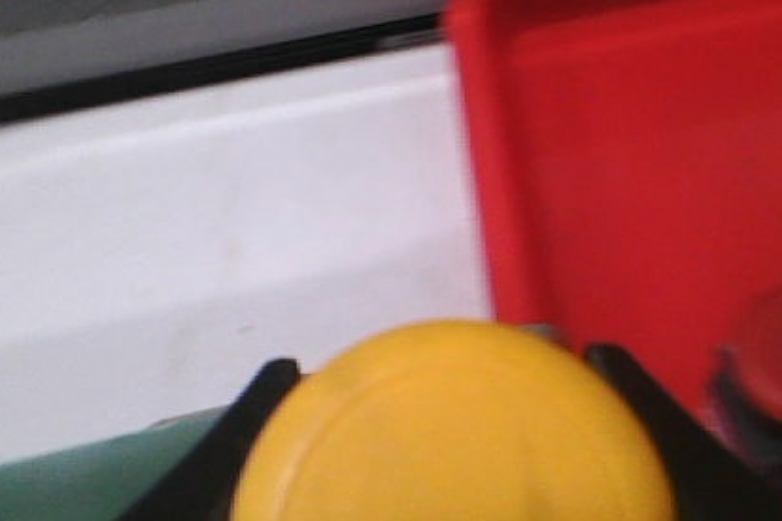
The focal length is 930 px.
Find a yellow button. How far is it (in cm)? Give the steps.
Position in the image: (450, 489)
Opposite edges: (238, 483), (667, 483)
Apparent span = 667 − 238 = 429 px
Real span ≈ 3.8 cm
Depth = focal length × real span ÷ apparent span = 930 × 3.8 ÷ 429 = 8.2 cm
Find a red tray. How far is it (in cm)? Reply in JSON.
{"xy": [714, 102], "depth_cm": 36.8}
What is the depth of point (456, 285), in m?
0.339
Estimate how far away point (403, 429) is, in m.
0.081
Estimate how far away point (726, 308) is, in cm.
32.1
